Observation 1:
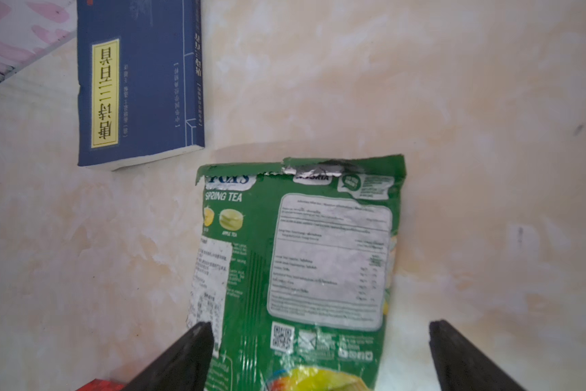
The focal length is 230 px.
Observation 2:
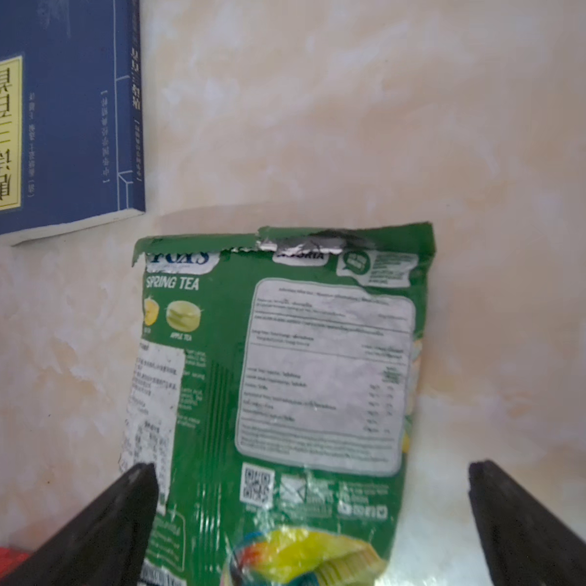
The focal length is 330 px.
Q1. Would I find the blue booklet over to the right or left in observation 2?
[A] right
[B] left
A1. [B] left

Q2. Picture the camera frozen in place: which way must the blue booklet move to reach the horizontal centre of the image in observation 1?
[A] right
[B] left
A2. [A] right

